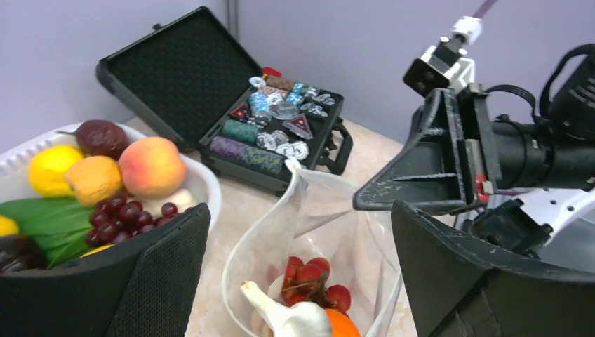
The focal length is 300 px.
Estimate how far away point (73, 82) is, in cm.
56.3
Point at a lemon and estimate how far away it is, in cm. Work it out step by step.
Pixel: (52, 161)
Edge pixels: (46, 196), (61, 145)
Size in the image = sqrt((61 - 46)^2 + (196 - 145)^2) = 53 px
Real size: about 6.8 cm
Depth = focal length * real size / size in the image = 300 * 6.8 / 53 = 38.5 cm
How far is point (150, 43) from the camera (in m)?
0.583
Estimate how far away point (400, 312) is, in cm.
45.3
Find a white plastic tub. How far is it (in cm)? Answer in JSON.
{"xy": [201, 182], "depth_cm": 41.0}
